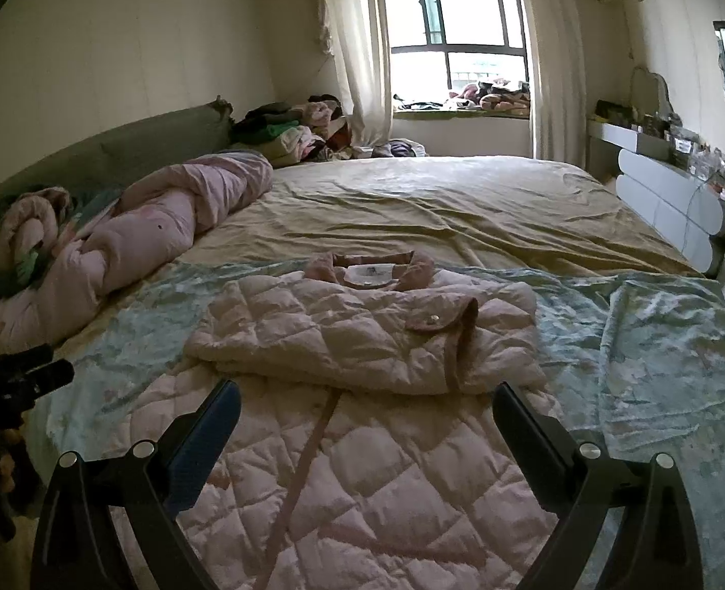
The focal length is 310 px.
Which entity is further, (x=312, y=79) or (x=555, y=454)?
(x=312, y=79)

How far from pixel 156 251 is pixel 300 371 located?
0.76m

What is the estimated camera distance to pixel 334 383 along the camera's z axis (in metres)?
0.36

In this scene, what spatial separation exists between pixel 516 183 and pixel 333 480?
1136 mm

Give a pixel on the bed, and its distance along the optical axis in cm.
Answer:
(446, 207), 85.9 cm

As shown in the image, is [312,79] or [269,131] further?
[312,79]

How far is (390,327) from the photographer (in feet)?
1.26

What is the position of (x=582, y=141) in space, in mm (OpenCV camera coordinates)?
(1891, -1332, 1945)

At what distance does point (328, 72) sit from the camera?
2301 mm

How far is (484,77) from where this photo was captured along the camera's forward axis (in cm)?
249.3

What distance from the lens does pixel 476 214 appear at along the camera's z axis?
0.78 m

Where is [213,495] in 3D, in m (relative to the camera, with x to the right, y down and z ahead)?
(-0.149, 0.198, 0.237)

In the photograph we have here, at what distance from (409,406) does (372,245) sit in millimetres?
468

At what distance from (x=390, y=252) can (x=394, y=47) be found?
10.323ft

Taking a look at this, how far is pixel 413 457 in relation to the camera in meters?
0.27

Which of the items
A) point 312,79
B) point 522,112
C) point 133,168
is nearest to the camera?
point 133,168

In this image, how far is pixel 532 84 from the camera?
183.2 centimetres

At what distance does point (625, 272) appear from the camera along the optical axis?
46.9 centimetres
